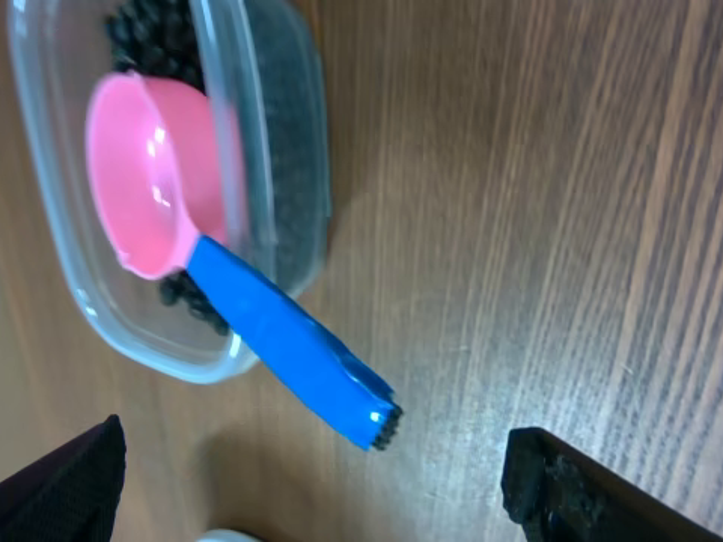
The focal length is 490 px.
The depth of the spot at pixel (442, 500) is 9 inches.
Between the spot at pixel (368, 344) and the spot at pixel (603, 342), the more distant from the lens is the spot at pixel (368, 344).
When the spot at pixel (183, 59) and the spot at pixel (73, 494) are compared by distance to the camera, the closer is the spot at pixel (73, 494).
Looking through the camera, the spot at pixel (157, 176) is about 8 inches away.
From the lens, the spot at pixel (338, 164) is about 8 inches away.
